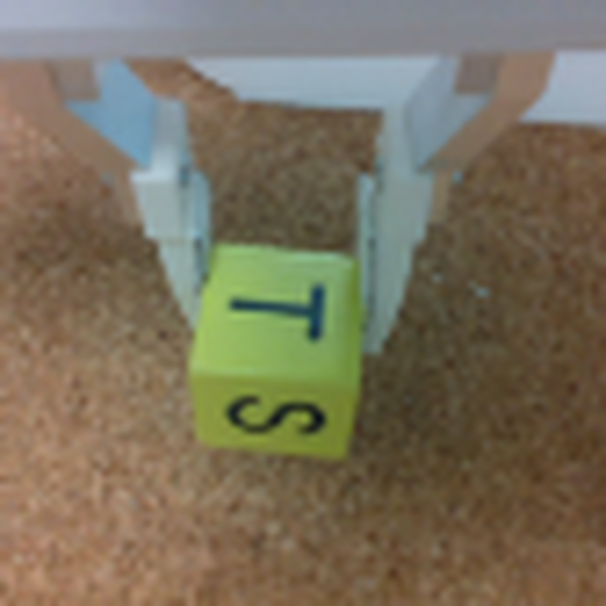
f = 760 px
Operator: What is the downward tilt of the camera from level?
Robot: About 53 degrees.
